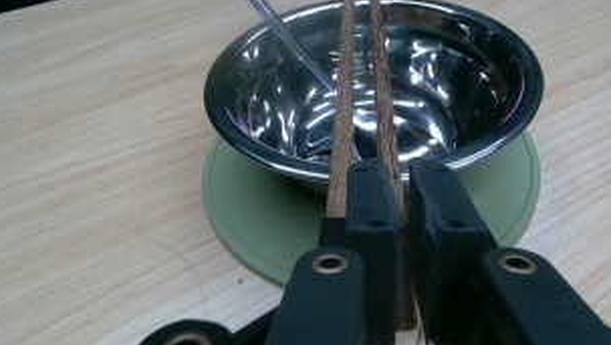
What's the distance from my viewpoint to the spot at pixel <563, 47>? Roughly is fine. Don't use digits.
Twenty-six centimetres.
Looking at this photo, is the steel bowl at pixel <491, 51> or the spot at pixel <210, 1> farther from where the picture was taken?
The spot at pixel <210, 1>.
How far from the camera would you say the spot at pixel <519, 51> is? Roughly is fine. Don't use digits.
Eighteen centimetres.
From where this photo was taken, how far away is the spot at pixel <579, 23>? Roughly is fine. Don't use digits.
Twenty-eight centimetres.
